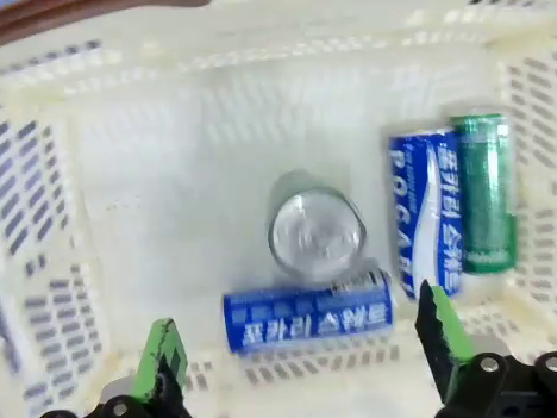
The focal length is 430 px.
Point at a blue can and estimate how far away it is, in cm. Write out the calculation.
Location: (264, 318)
Opposite edges: (225, 325), (390, 297)
Apparent span = sqrt((390 - 225)**2 + (325 - 297)**2) = 167 px
Real span ~ 12.8 cm
Distance = focal length * real span / apparent span = 430 * 12.8 / 167 = 33.0 cm
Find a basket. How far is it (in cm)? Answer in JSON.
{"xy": [98, 135], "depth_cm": 33.4}
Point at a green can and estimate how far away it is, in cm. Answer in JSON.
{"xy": [486, 149], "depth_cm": 29.8}
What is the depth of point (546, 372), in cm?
8.8
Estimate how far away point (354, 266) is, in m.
0.356
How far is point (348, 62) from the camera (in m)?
0.326
